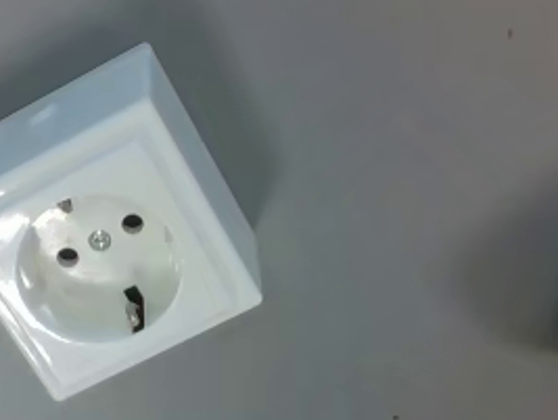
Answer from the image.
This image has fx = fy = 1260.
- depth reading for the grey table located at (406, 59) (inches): 13.6
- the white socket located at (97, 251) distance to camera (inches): 12.6
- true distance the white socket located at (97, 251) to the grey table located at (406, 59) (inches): 3.8
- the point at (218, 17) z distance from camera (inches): 13.2
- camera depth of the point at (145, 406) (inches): 14.9
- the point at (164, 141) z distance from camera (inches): 11.6
